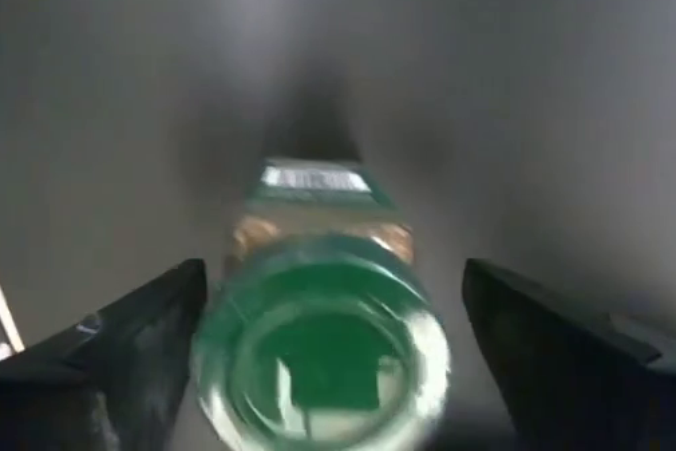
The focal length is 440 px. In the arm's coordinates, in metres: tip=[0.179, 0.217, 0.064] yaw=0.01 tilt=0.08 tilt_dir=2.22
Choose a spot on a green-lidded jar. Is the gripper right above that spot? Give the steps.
Green-lidded jar: at (320, 331)
Where the gripper would land: (347, 283)
Gap right in the image ≈ -0.006 m
Gap up in the image ≈ 0.013 m, after correcting for the viewing angle (in raw pixels, the point is below the landing spot)
Image right, in the arm's axes = (cos(yaw), sin(yaw)) = (cos(0.01), sin(0.01)) = (1.000, 0.010)
Image up, in the arm's axes = (-sin(yaw), cos(yaw)) = (-0.010, 1.000)
Move = gap right × image right + gap up × image up = -0.006 × (1.000, 0.010) + 0.013 × (-0.010, 1.000) = (-0.006, 0.013) m
Goal = tip + move = (0.179, 0.217) + (-0.006, 0.013) = (0.173, 0.230) m
Distance to move = √((-0.006)² + 0.013²) = 0.014 m
Lined up (within 0.02 m)? 0.014 < 0.02, so yes
